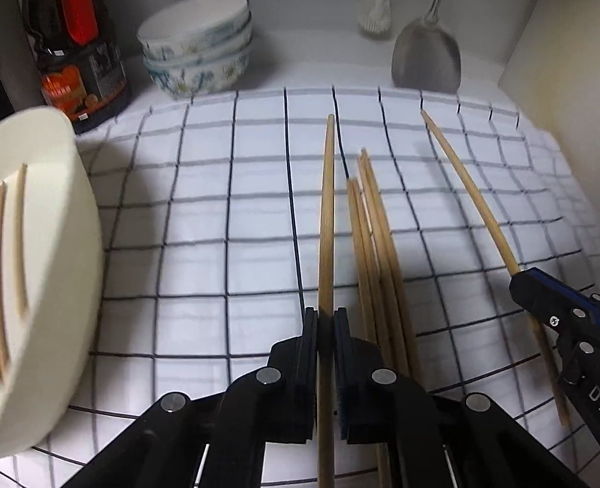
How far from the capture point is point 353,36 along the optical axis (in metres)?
0.33

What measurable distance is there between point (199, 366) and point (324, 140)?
208mm

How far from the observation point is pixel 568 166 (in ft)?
0.93

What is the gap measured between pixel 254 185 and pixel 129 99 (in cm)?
22.6

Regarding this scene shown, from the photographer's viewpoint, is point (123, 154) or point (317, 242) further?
point (123, 154)

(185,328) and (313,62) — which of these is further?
(313,62)

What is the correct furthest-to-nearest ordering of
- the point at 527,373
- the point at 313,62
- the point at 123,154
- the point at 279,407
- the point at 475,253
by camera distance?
the point at 313,62 → the point at 123,154 → the point at 475,253 → the point at 527,373 → the point at 279,407

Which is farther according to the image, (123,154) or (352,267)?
(123,154)

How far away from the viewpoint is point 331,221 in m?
0.18

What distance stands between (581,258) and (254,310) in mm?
310

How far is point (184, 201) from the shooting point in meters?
0.22

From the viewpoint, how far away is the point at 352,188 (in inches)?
9.33

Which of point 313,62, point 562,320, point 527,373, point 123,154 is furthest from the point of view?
point 313,62

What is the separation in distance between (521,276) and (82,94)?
0.41m

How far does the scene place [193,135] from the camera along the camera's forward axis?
251 mm

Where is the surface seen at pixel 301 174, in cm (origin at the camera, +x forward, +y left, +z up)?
(24.4, -0.1, 5.6)

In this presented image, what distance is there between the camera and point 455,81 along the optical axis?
295 millimetres

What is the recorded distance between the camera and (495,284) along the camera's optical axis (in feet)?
0.66

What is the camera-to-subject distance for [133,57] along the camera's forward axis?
0.30 meters

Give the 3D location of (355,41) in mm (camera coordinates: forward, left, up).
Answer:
(336, -69, 269)

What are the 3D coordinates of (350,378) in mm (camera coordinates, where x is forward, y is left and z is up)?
(79, -13, -37)

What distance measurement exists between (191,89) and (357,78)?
20.7 cm

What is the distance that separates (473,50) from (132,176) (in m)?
0.49
